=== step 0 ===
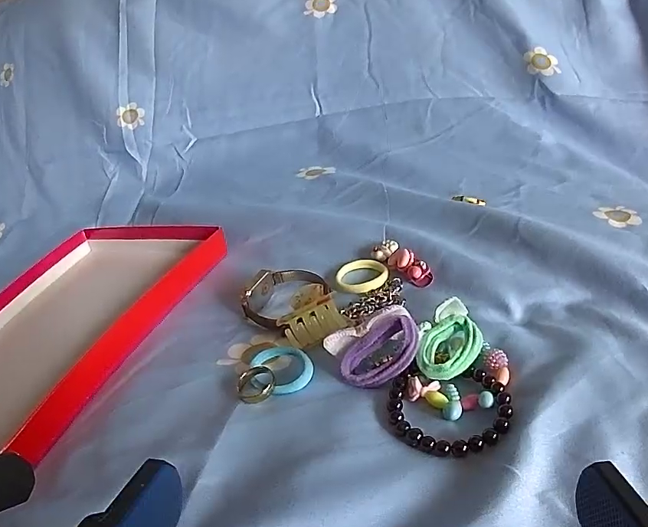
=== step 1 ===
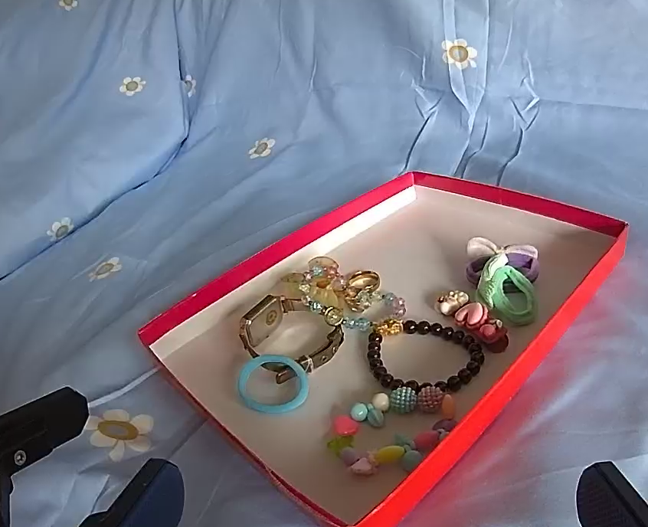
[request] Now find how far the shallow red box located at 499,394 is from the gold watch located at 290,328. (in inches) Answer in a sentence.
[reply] I'd say 6.0 inches.
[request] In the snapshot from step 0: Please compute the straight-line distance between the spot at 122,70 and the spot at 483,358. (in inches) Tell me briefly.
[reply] Roughly 27.2 inches in a straight line.
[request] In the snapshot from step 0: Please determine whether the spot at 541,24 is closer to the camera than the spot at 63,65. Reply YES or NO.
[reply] YES
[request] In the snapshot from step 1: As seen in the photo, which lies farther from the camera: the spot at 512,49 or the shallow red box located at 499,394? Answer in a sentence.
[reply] The spot at 512,49 is deeper.
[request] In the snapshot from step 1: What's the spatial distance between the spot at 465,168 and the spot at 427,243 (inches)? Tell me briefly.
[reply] Straight line: 7.4 inches.
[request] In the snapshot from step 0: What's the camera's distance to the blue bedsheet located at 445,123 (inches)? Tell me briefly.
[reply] Depth: 22.0 inches.
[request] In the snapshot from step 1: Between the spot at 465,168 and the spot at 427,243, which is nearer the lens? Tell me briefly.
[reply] The spot at 427,243, by the look of it.
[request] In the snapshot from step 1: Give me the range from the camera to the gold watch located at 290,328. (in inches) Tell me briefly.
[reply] Estimated at 12.2 inches.
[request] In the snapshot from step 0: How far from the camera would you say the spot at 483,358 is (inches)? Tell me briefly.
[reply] Roughly 9.4 inches from the viewpoint.
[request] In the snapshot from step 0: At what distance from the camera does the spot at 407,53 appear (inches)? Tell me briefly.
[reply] Looks like 23.7 inches.
